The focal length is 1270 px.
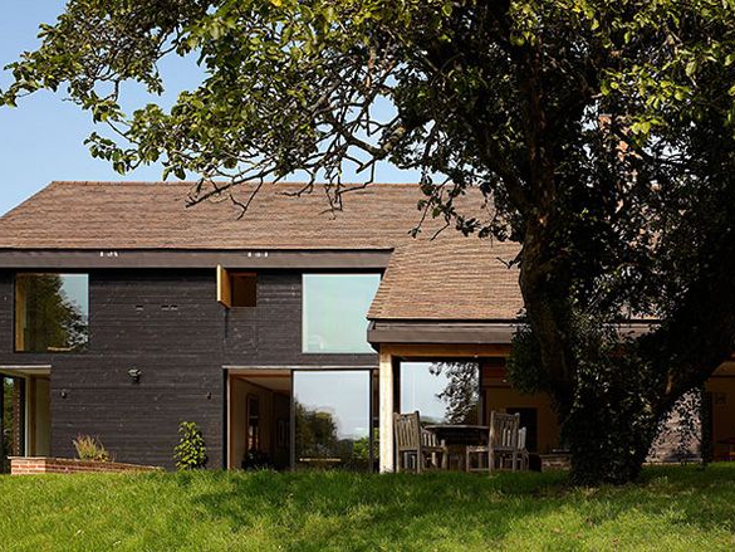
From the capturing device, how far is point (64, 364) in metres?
26.4

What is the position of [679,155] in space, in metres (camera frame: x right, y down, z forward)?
(3.66, -1.42, 14.79)

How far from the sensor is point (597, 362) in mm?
14108

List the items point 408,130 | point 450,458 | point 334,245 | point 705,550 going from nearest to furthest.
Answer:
point 705,550
point 408,130
point 450,458
point 334,245

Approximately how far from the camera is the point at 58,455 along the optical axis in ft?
85.6

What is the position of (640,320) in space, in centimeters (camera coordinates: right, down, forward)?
(416, 67, 1923)

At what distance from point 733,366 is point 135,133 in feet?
48.3

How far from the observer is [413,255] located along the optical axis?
956 inches

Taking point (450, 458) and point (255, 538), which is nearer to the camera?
point (255, 538)

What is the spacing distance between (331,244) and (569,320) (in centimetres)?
1199

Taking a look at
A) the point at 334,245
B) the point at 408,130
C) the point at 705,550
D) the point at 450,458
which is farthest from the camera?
the point at 334,245

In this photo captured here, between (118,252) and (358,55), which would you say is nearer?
(358,55)

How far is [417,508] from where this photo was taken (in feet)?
44.7

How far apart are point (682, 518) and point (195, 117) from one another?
19.6ft

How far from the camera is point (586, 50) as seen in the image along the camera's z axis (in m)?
13.7

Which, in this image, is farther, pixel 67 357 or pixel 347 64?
pixel 67 357

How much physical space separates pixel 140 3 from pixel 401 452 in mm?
8133

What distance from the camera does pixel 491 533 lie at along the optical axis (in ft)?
40.6

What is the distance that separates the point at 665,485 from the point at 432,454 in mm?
5669

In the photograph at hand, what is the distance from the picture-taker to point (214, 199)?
28106 millimetres

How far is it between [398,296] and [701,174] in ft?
28.1

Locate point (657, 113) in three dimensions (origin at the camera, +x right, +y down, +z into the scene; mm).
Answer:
(2873, -1604, 12478)

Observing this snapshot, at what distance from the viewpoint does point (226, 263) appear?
1014 inches
